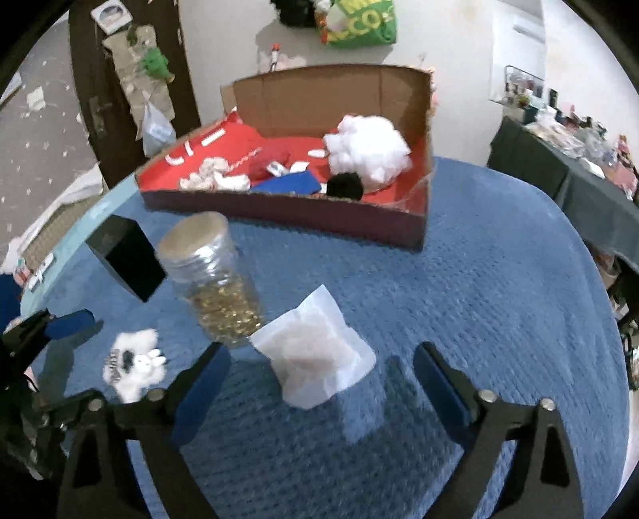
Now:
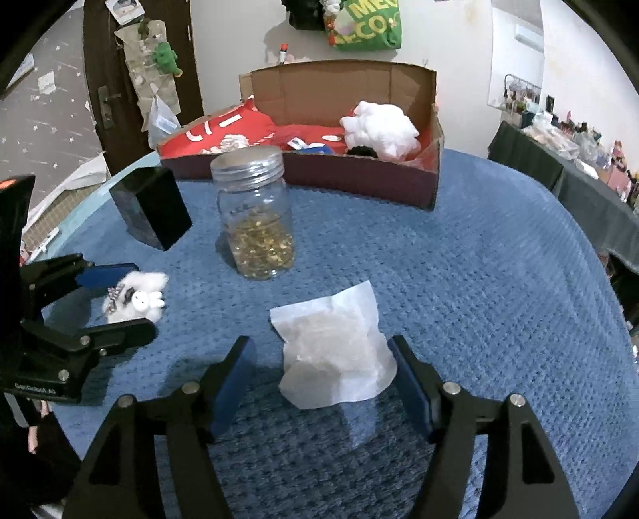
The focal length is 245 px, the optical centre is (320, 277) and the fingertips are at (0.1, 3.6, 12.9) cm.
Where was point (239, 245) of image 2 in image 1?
[204, 315]
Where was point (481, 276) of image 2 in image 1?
[466, 340]
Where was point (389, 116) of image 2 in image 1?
[375, 134]
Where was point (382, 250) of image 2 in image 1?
[356, 311]
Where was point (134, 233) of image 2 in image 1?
[116, 279]
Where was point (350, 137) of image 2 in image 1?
[333, 159]
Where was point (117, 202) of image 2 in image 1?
[93, 252]
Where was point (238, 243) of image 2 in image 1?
[203, 314]
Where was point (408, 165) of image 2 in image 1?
[391, 207]
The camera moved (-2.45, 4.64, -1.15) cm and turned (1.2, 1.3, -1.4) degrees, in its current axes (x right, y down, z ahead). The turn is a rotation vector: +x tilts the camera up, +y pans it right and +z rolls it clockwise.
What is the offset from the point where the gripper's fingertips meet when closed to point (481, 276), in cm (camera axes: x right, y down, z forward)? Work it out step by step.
Match in image 1: (466, 340)
Lens distortion: too large to triangulate
Depth ~ 14.8 cm
Right of the camera ~ 11.5 cm
Down from the camera ~ 0.0 cm
Offset = (right, down, depth) - fingertips = (11.5, 0.0, 14.8) - (0.1, 3.6, 12.9) = (11.4, -3.6, 1.9) cm
Between the fingers? no
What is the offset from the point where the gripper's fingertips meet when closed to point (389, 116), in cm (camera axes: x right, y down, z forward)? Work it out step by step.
Match in image 1: (375, 134)
Lens distortion: too large to triangulate
Depth ~ 23.2 cm
Right of the camera ~ 8.0 cm
Down from the camera ~ -18.7 cm
Offset = (right, down, depth) - fingertips = (8.0, -18.7, 23.2) - (0.1, 3.6, 12.9) = (7.9, -22.3, 10.3) cm
Between the fingers? no
